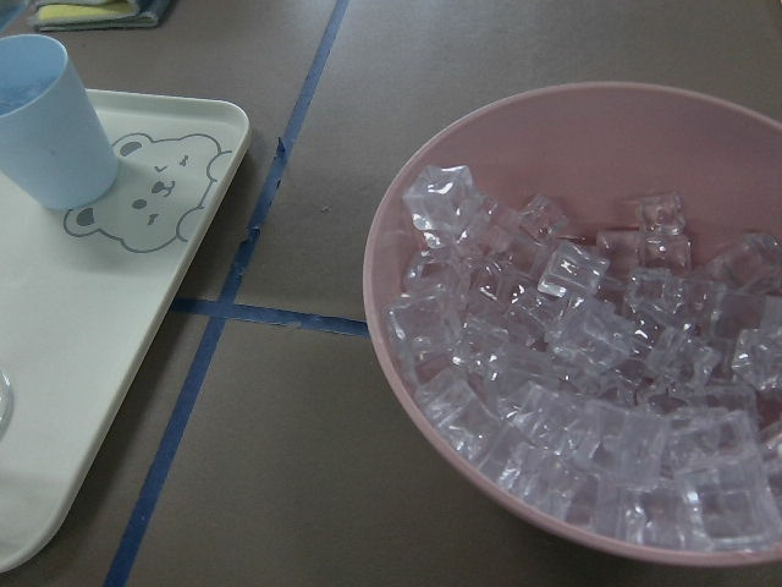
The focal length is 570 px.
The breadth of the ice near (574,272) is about 2.4 cm.
